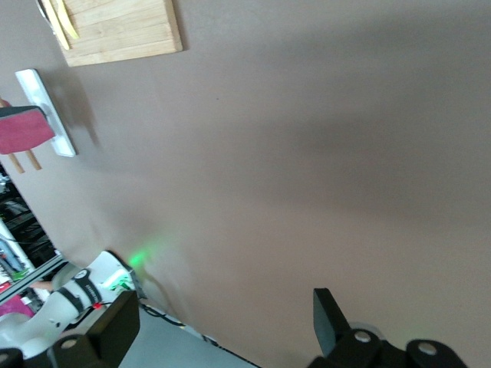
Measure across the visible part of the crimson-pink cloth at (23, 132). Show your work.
Actual size ≈ 8.8 cm
Opposite edges: (16, 113), (29, 149)
Size in the image = √((29 - 16)² + (149 - 113)²) = 38 px
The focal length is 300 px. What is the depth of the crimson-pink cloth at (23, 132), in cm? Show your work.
Distance from the camera = focal length · actual size / size in the image = 300 · 8.8 / 38 = 69.5 cm
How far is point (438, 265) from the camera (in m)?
0.392
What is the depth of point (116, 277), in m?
1.020
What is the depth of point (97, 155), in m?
0.769
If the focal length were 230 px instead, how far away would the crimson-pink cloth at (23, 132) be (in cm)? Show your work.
Distance from the camera = focal length · actual size / size in the image = 230 · 8.8 / 38 = 53.3 cm
